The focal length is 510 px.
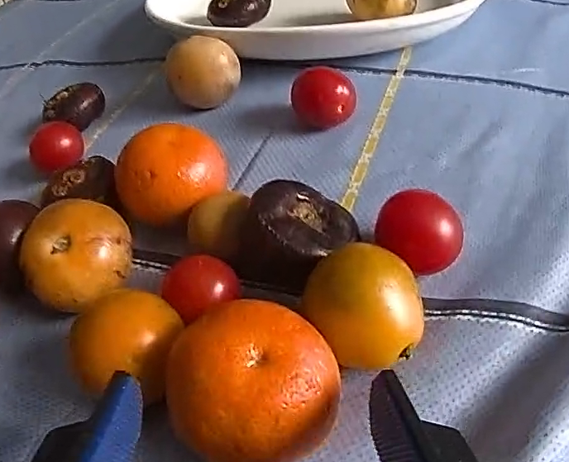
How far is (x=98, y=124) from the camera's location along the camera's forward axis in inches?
11.47

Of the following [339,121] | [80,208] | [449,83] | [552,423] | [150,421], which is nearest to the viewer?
[552,423]

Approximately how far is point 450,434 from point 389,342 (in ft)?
0.172

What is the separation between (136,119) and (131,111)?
12mm

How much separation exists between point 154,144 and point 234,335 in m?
0.102

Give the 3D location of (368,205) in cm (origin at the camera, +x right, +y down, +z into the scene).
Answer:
(3.5, -1.1, 21.2)

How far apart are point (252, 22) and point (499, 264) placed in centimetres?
24.6

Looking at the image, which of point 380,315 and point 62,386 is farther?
point 62,386

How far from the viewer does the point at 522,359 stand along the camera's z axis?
15.2cm

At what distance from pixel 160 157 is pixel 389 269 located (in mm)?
101

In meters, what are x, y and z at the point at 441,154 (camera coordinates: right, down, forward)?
(0.074, -0.036, 0.230)

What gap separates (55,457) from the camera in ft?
0.258

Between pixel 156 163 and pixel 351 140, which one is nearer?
pixel 156 163

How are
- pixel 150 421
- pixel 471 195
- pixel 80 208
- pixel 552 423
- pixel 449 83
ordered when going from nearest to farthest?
1. pixel 552 423
2. pixel 150 421
3. pixel 80 208
4. pixel 471 195
5. pixel 449 83

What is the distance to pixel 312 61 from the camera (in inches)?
12.10

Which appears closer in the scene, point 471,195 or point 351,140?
point 471,195

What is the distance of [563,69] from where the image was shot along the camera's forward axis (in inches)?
10.99

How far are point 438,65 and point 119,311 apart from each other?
0.790 ft

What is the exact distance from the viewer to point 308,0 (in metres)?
0.383

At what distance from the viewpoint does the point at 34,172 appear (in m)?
0.267

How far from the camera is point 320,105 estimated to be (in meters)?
0.237

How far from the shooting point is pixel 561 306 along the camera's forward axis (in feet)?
0.532

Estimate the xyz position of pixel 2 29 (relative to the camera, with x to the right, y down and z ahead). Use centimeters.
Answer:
(-31.5, -23.4, 48.2)
